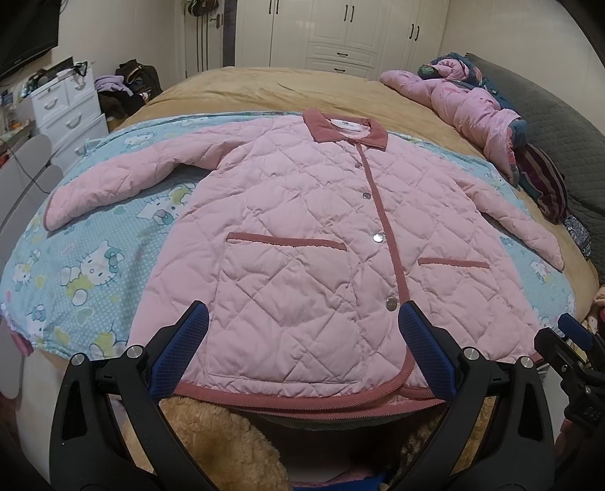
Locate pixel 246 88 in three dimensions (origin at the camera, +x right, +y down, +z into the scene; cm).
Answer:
(-25.1, -68.6, 86.2)

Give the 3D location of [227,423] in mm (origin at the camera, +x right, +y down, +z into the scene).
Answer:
(-69, 168, 156)

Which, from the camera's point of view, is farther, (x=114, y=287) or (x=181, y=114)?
(x=181, y=114)

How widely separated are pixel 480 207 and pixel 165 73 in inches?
133.80

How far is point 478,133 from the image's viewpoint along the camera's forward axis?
2.422 feet

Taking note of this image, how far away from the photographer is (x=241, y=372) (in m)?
0.180

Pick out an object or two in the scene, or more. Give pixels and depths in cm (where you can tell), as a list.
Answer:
- bed [272, 87]
- pink quilted jacket [303, 242]: 27.6 cm
- blue cartoon-print sheet [87, 272]

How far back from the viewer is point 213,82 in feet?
3.068

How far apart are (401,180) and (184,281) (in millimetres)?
413

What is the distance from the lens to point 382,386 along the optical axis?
182 millimetres

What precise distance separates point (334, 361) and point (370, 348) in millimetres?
39

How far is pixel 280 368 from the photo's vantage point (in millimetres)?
187

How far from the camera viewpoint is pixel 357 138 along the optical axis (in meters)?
0.529

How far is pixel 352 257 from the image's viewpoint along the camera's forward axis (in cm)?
27.1

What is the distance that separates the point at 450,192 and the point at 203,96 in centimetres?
91.2

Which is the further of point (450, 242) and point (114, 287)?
point (450, 242)

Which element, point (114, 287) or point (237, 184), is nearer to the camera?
point (114, 287)

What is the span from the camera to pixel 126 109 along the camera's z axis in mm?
1072
